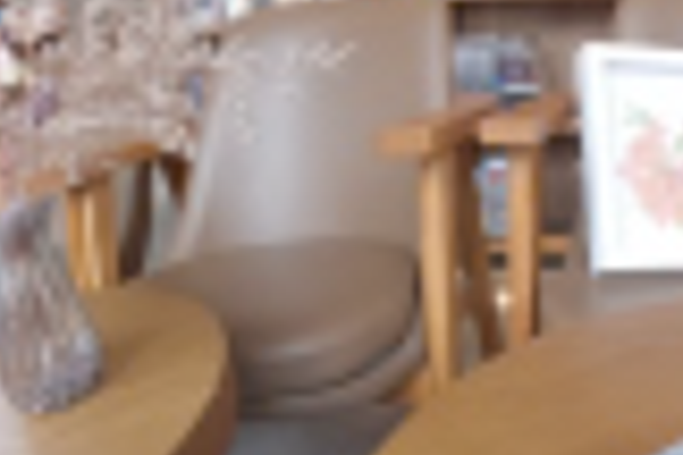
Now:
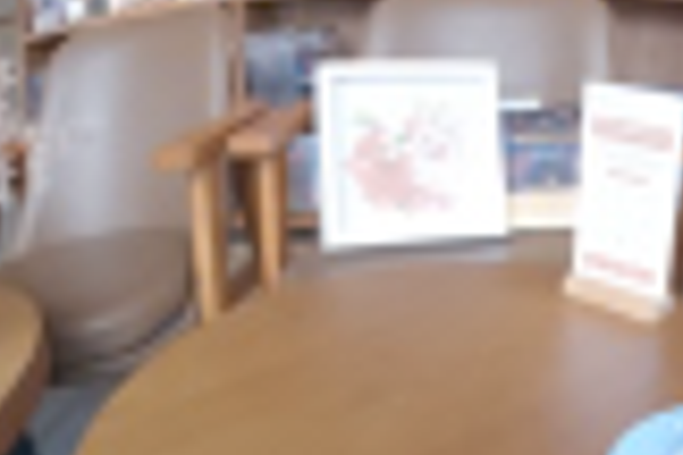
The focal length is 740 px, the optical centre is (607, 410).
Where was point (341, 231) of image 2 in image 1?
[617, 250]
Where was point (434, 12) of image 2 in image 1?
out of view
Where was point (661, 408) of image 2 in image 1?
out of view
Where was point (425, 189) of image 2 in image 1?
out of view
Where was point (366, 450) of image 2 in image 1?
out of view
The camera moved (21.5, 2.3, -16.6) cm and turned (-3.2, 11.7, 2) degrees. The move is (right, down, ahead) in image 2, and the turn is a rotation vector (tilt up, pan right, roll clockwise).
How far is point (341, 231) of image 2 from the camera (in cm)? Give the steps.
In image 1: (617, 250)
Lens distortion: too large to triangulate
Depth ≈ 100.5 cm
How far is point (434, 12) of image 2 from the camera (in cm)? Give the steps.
In image 1: out of view, so can't triangulate
Depth ≈ 113.6 cm
